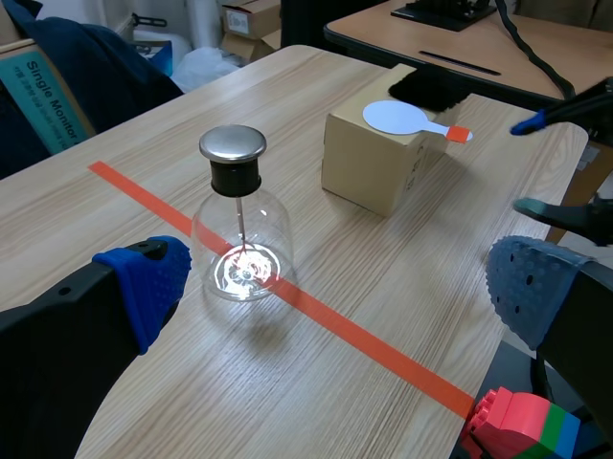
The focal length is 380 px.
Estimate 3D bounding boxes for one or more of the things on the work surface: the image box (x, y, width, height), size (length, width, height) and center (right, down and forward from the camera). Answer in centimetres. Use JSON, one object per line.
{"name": "glass bottle", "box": [192, 125, 103, 176], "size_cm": [8.1, 5.8, 15.3], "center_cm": [-5.7, -0.1, 32.3]}

